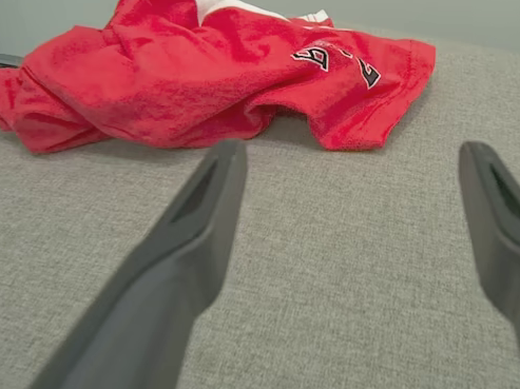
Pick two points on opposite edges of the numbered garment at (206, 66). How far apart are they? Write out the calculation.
True size ≈ 23.9 cm
Endpoints: (19, 68), (433, 64)
Size in the image = √((433 − 19)² + (68 − 64)²) = 414 px
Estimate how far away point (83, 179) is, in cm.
26.1
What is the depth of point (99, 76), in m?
0.265
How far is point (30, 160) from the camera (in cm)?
27.4
